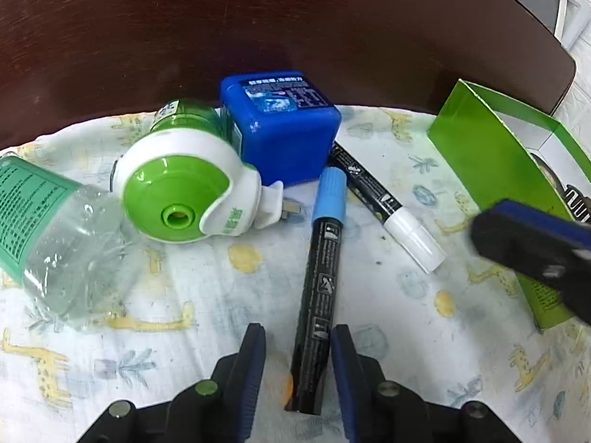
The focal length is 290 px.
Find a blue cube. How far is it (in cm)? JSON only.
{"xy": [283, 124], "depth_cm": 12.9}
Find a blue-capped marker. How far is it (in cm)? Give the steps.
Location: (319, 291)
Edges: (303, 288), (336, 292)
Apparent size = √((336 − 303)² + (292 − 288)²) = 33 px
True size ≈ 1.6 cm
Distance from the camera = focal length × true size / apparent size = 290 × 1.6 / 33 = 14.1 cm
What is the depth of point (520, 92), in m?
0.22
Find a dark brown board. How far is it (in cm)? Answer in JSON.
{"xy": [255, 19], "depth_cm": 12.4}
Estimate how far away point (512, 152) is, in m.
0.17
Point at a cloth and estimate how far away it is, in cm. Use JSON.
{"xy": [188, 291], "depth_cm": 13.4}
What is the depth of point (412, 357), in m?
0.14
